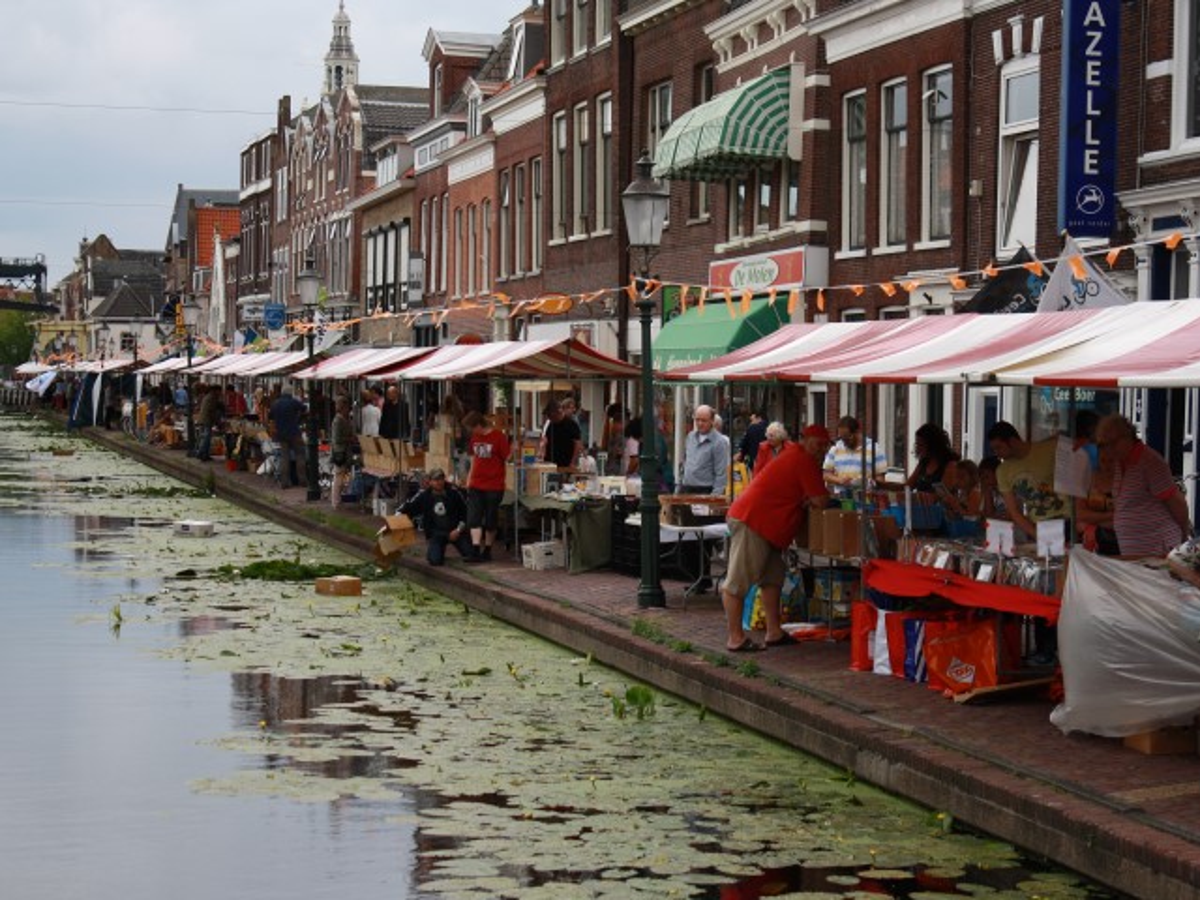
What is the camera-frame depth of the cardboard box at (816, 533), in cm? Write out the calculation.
Edge pixels: (816, 507), (814, 554)
Actual span parallel to the image plane ≈ 34.8 cm
Apparent span = √((816 - 814)² + (554 - 507)²) = 47 px
Focal length ≈ 2080 px
Depth = focal length × actual span / apparent span = 2080 × 34.8 / 47 = 1540.1 cm
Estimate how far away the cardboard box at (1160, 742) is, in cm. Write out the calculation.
Edge pixels: (1123, 740), (1197, 740)
Actual span parallel to the image plane ≈ 38.9 cm
Apparent span = 1197 - 1123 = 74 px
Depth = focal length × actual span / apparent span = 2080 × 38.9 / 74 = 1093.4 cm
